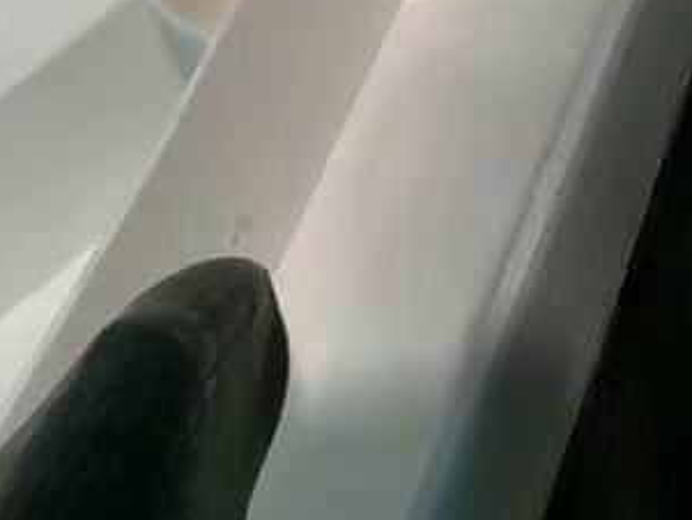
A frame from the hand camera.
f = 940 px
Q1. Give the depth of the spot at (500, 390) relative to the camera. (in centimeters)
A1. I'd say 9.5 cm.

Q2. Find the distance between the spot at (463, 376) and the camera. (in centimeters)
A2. The depth is 9.4 cm.

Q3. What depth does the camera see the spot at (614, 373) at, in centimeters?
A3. Roughly 10.8 cm from the viewpoint.

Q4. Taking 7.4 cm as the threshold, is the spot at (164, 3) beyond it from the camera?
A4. yes

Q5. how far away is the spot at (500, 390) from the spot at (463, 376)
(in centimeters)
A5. It's about 0.4 cm.

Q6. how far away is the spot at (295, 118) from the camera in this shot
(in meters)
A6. About 0.147 m.

